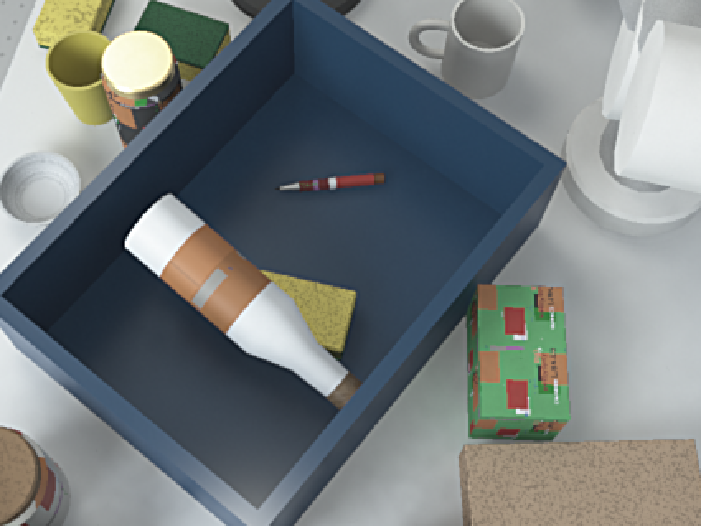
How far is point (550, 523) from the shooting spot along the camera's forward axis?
845 millimetres

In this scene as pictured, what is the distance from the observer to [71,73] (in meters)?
1.016

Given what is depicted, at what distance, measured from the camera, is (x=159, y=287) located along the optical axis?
961 millimetres

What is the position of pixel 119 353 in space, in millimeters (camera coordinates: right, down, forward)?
(-209, 82, 934)

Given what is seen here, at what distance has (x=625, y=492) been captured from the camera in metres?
0.858

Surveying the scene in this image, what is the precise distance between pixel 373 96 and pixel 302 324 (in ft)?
0.803

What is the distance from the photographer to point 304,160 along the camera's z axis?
3.349 feet

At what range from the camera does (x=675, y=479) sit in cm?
86.4

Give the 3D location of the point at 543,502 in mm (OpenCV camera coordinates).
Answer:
(155, 193, 852)

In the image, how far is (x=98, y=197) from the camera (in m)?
0.868

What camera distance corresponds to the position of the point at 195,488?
814mm

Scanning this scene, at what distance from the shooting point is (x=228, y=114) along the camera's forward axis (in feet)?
3.241

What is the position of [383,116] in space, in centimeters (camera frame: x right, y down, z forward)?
(3.1, -14.0, 100.9)
